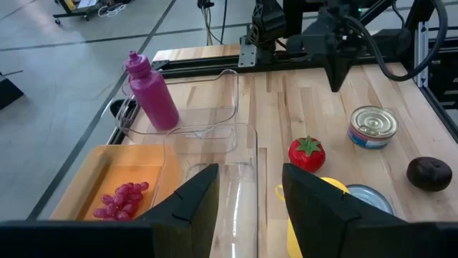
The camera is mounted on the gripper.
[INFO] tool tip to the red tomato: 12.8in
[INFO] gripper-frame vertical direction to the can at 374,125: down
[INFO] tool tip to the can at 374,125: 17.1in
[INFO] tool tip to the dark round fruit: 15.8in
